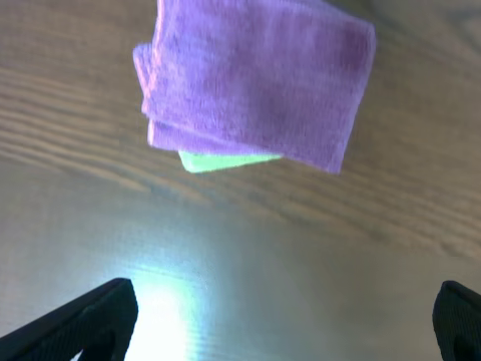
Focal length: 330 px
The Euclidean distance from the gripper fingertips to the cloth @ (258, 76) is 200mm.
